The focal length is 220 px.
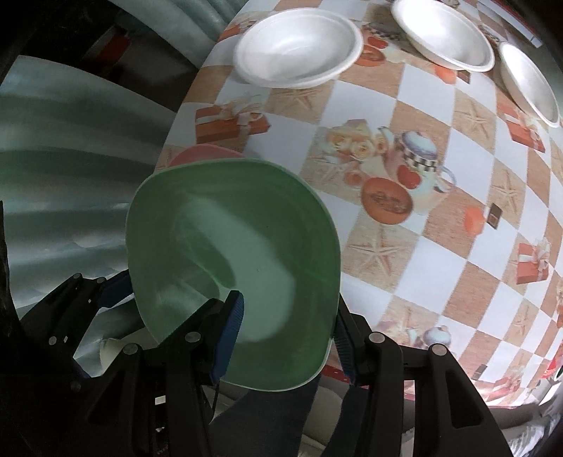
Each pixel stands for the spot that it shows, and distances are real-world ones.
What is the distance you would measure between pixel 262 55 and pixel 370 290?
1.141 feet

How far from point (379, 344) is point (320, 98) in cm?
25.8

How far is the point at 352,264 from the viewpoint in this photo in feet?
0.77

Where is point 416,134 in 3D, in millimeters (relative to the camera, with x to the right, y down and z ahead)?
(155, -121, 197)

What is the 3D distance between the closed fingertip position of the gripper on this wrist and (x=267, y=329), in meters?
0.04

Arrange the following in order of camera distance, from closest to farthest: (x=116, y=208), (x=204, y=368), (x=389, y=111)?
(x=204, y=368) → (x=389, y=111) → (x=116, y=208)

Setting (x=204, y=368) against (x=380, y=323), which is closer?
(x=204, y=368)

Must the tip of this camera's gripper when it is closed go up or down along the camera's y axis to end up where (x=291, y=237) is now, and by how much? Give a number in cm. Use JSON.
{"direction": "up", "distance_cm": 3.7}

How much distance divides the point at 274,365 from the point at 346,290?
135 millimetres

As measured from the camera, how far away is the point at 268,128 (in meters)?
0.24

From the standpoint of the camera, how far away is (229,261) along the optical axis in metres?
0.15

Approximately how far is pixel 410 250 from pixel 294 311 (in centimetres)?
15.9

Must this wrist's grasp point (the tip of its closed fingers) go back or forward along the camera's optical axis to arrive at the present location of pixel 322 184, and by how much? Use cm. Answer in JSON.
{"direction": "forward", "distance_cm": 10.5}

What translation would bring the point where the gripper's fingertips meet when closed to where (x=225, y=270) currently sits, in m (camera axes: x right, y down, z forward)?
(-0.044, -0.012, 0.027)

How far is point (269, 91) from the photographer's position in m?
0.23

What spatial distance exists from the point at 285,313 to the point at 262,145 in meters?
0.19

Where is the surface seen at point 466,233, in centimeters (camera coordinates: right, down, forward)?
(21.9, -0.5, 19.1)

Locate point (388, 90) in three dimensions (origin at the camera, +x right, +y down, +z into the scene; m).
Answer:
(0.130, -0.181, 0.197)

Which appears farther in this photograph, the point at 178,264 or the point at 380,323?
the point at 380,323

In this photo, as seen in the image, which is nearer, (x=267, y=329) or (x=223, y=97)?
(x=267, y=329)

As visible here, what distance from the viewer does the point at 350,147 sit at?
22.1cm

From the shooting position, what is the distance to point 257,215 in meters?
0.13

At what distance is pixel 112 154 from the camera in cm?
43.0

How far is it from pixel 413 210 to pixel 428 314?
13.1 cm

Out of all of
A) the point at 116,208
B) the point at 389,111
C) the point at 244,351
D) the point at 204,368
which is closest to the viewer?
the point at 204,368

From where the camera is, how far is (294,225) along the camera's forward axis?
5.01 inches

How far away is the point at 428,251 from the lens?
0.21 m
